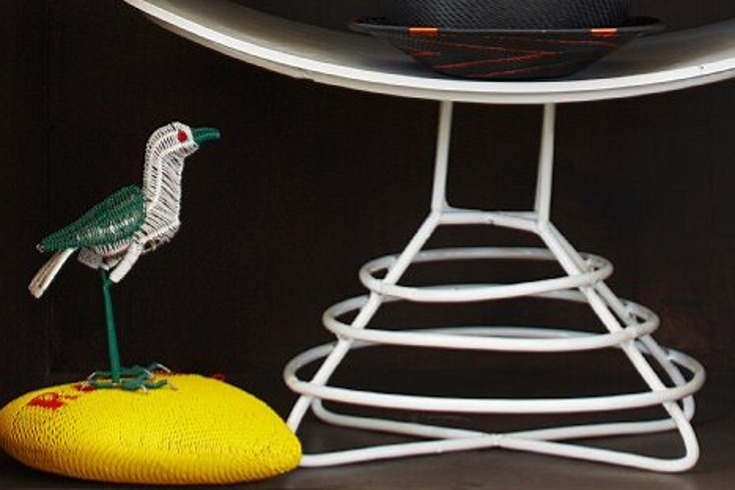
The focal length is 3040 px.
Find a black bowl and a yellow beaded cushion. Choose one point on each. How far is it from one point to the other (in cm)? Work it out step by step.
Black bowl: at (507, 49), depth ≈ 186.4 cm
Yellow beaded cushion: at (147, 432), depth ≈ 184.9 cm
Gap across the image ≈ 32.2 cm
Depth gap = 186.4 − 184.9 = 1.5 cm
Total distance = √(gap across the image² + depth gap²) = √(32.2² + 1.5²) = 32.2 cm
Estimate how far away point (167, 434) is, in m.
1.847
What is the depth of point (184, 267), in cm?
220.1
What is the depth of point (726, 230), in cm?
217.5
